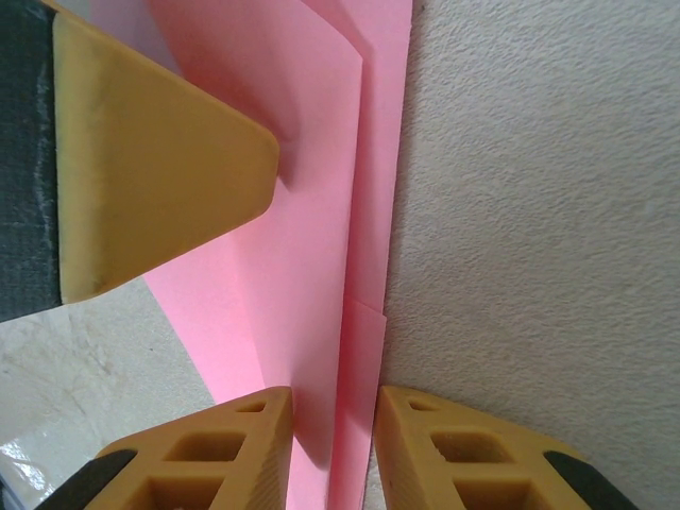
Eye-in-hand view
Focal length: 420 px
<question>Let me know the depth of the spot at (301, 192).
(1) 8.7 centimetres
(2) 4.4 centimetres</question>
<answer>(1)</answer>
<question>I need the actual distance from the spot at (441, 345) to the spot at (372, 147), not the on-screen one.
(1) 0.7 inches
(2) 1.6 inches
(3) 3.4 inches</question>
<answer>(2)</answer>
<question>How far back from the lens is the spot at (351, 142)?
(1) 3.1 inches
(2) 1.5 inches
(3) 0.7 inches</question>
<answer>(1)</answer>
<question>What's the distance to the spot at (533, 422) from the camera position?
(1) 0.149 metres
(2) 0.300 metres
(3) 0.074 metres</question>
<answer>(3)</answer>
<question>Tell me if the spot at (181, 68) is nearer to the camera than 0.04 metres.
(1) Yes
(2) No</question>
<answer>(2)</answer>
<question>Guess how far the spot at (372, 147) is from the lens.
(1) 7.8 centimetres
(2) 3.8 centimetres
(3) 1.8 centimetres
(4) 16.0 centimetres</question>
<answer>(1)</answer>
